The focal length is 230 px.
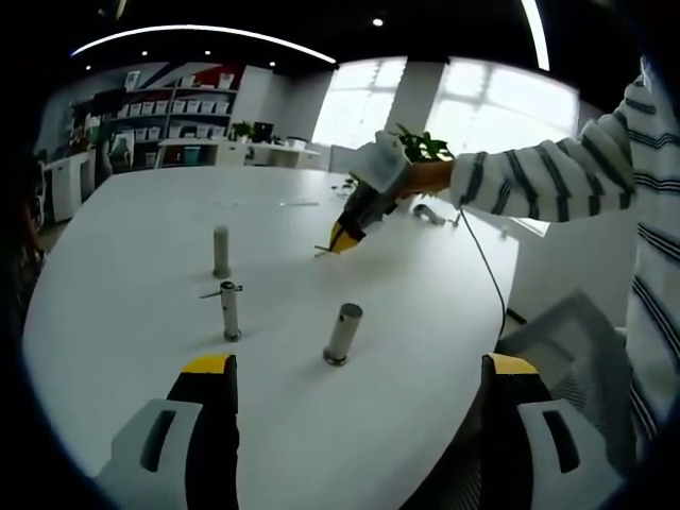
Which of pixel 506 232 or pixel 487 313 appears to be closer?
pixel 487 313

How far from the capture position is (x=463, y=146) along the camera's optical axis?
2131mm

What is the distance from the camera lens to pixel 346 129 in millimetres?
3379

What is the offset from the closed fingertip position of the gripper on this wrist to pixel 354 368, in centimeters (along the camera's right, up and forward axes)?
(-0.4, -5.0, 9.0)

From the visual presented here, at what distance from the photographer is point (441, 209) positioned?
1.319 meters

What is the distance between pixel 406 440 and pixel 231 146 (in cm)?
303.7

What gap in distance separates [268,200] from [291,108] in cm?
523.5

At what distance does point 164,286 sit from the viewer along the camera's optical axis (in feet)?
0.668

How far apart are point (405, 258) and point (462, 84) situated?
284.1 cm

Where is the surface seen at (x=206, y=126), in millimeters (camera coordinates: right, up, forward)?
(-3138, 2807, 3369)

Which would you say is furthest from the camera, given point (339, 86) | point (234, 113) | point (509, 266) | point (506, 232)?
point (234, 113)

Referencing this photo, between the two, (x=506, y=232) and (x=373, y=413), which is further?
(x=506, y=232)

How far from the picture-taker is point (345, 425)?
0.487 feet

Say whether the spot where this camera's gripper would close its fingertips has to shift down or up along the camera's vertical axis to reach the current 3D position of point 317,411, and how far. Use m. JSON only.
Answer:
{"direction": "down", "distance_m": 0.068}

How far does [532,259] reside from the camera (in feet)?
5.827

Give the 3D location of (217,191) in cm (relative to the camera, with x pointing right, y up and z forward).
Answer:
(-39.6, 19.5, 53.9)

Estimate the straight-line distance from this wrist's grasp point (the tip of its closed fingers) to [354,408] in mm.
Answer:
87

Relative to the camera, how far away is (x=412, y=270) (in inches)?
17.24

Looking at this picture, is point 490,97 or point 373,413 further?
point 490,97

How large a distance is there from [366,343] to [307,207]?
0.450m

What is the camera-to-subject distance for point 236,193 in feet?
1.819

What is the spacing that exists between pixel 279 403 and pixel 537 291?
2539mm

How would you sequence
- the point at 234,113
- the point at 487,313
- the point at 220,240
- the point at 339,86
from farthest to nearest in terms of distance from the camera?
the point at 234,113 > the point at 339,86 > the point at 487,313 > the point at 220,240

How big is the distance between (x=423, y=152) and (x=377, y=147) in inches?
28.89

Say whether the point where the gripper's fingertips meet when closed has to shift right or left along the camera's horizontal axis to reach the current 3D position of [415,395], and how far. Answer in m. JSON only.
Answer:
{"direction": "right", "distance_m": 0.058}

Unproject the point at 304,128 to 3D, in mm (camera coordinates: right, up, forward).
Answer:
(-1073, 2795, 4113)

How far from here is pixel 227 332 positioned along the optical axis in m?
0.182
